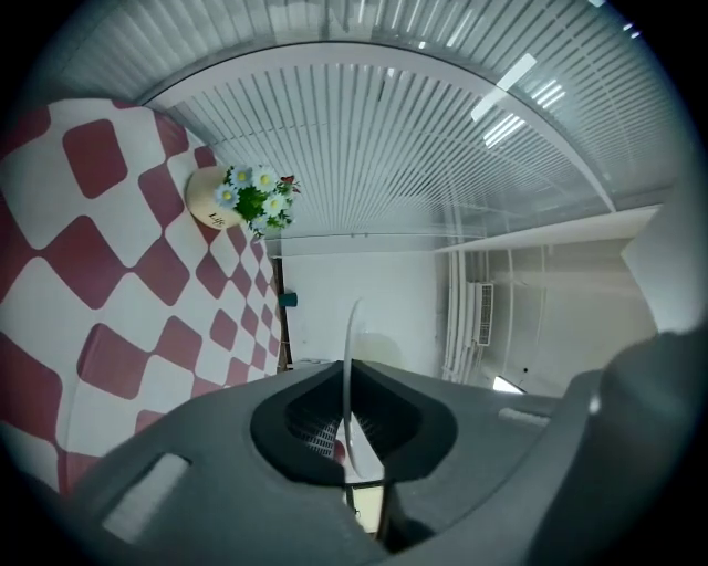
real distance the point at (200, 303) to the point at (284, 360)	104.5 in
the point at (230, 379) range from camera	11.1 in
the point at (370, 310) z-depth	101.8 in
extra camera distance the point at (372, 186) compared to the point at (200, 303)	11.5 in
